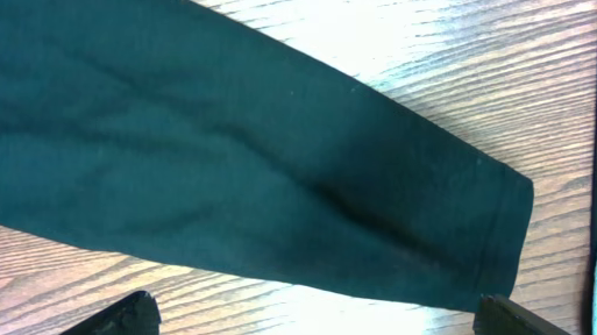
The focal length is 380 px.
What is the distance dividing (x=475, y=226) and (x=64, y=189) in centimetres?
28.6

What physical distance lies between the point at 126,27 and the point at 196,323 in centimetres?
21.7

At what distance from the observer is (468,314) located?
25.2 centimetres

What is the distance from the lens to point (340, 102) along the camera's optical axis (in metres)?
0.233

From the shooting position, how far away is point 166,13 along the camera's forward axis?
0.240 meters

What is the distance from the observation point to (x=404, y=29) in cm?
22.0

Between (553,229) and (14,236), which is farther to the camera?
(14,236)

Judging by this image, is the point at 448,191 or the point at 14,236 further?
the point at 14,236

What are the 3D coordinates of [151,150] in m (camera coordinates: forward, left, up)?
(0.263, 0.100, 0.011)

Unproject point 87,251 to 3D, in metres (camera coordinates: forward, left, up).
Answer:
(0.292, 0.160, -0.064)

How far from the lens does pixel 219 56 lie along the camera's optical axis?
0.240 m

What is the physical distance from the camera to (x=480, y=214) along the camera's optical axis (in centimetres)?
22.9

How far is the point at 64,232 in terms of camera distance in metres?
0.285

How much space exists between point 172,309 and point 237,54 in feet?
0.645

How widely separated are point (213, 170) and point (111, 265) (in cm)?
11.7

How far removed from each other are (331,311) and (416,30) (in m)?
0.195

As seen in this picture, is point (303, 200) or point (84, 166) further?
point (84, 166)

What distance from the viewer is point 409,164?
234 mm

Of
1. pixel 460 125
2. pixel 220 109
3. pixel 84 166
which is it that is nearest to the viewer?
pixel 460 125

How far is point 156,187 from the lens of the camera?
0.876 feet

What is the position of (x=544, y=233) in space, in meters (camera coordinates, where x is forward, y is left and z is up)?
(0.231, -0.156, -0.042)

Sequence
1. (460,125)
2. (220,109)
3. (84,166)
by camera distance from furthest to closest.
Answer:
(84,166) → (220,109) → (460,125)

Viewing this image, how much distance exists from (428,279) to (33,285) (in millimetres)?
306
